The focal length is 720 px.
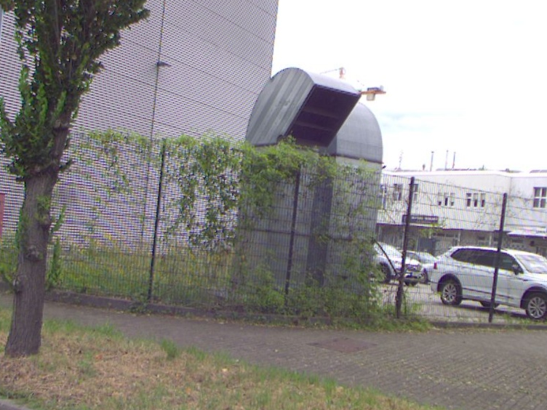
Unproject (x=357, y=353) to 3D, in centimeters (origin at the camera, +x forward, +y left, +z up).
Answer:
(981, -115, -197)

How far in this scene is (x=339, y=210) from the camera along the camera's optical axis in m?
12.6

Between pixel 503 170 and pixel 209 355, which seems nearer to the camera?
pixel 209 355

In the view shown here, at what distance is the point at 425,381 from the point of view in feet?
27.6

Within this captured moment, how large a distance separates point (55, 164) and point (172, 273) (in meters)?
6.99

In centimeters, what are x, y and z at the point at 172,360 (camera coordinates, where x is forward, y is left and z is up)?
(723, 104, -153)

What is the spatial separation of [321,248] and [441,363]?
315 cm

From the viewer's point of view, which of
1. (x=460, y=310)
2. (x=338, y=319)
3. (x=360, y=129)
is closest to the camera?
(x=338, y=319)

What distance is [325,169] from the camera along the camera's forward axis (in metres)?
12.1

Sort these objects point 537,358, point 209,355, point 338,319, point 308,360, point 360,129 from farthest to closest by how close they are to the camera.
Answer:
1. point 360,129
2. point 338,319
3. point 537,358
4. point 308,360
5. point 209,355

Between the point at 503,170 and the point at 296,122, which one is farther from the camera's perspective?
the point at 503,170

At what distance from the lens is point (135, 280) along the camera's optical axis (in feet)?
42.0

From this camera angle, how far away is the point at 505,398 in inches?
313

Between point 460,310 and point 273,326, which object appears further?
point 460,310

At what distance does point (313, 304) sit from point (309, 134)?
3.06 meters

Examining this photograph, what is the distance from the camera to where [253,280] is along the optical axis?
458 inches

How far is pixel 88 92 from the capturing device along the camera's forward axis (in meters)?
6.43

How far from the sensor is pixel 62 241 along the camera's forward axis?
6719 millimetres

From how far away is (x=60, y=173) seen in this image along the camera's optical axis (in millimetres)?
6546

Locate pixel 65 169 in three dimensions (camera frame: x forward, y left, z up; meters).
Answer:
(6.56, 1.91, 0.31)

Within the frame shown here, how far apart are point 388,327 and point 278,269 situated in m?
2.19

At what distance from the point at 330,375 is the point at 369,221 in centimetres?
500

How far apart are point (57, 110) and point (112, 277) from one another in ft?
21.0
